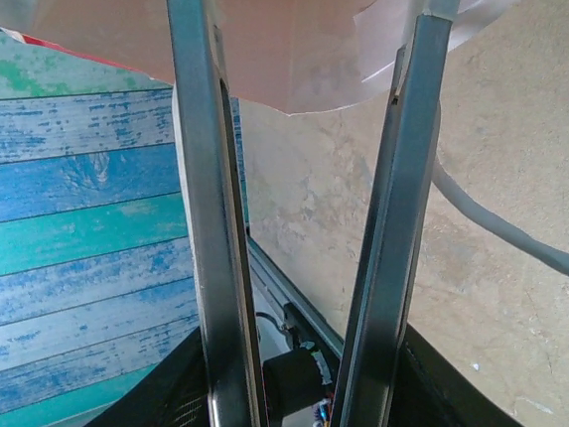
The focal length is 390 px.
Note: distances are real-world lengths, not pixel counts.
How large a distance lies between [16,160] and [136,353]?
14.92 inches

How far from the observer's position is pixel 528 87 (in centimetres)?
17.0

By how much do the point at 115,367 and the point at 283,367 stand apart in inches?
16.59

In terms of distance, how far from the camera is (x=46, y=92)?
0.52 m

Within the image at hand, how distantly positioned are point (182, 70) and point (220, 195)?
25mm

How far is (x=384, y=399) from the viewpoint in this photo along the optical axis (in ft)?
0.24

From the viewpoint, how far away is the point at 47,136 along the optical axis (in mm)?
537

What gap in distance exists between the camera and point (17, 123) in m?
0.52

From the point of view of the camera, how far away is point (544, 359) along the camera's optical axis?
0.19 meters

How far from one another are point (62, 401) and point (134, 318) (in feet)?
0.61

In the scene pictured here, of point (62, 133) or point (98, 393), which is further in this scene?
point (98, 393)

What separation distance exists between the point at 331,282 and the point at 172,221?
348mm

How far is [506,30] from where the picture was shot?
0.569 ft

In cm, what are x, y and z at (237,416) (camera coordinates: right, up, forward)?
(-0.9, -3.8, 7.3)

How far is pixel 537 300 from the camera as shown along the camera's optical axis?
0.19 meters

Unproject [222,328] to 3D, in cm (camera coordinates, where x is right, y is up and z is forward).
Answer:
(-1.1, -2.1, 7.3)

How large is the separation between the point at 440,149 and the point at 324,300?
24.5 cm

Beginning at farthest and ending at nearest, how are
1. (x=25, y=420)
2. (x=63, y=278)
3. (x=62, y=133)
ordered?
(x=25, y=420) > (x=63, y=278) > (x=62, y=133)

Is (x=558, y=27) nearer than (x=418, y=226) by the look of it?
No

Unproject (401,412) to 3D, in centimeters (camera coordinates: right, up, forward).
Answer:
(2.4, -4.0, 7.8)

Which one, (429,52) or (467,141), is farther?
(467,141)

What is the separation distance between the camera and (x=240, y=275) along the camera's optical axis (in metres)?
0.08

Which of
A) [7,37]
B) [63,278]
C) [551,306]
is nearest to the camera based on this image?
[551,306]
